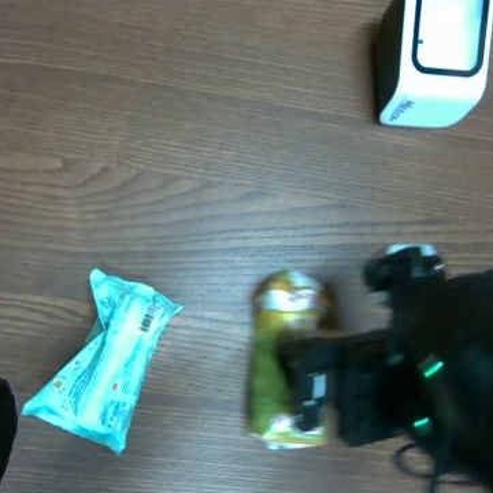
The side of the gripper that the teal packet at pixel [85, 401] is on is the left.
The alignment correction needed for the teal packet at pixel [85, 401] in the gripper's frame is 11.8 cm to the left and 17.9 cm down.
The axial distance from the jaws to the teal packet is 17.8 cm.
